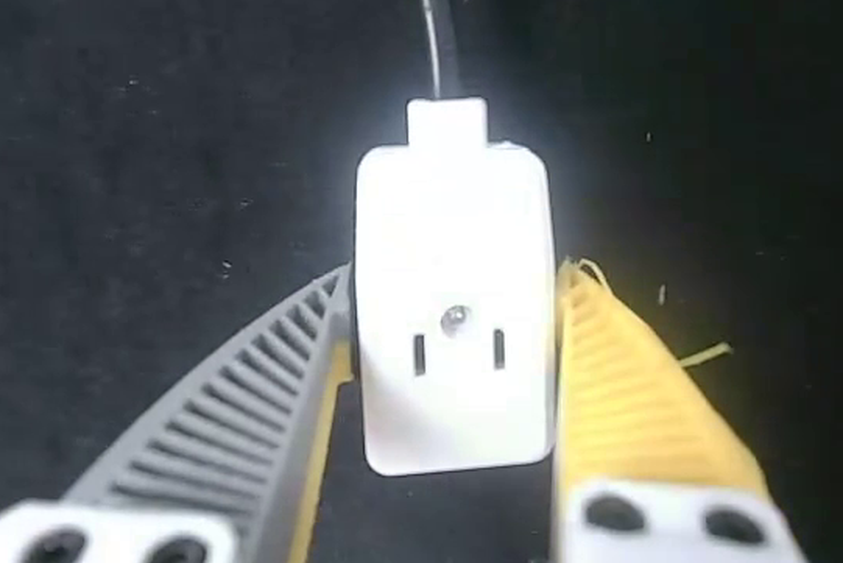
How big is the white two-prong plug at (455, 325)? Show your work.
Actual span ~ 5.8 cm
Edges: (449, 101), (460, 468)
Apparent span = sqrt((460 - 449)**2 + (468 - 101)**2) = 367 px
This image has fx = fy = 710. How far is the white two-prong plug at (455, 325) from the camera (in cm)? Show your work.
Distance = focal length * actual span / apparent span = 710 * 5.8 / 367 = 11.2 cm
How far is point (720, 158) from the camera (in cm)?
13.9
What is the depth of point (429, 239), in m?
0.110
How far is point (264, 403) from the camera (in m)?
0.094
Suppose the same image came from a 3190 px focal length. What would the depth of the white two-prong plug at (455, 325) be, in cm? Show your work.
Distance = focal length * actual span / apparent span = 3190 * 5.8 / 367 = 50.4 cm
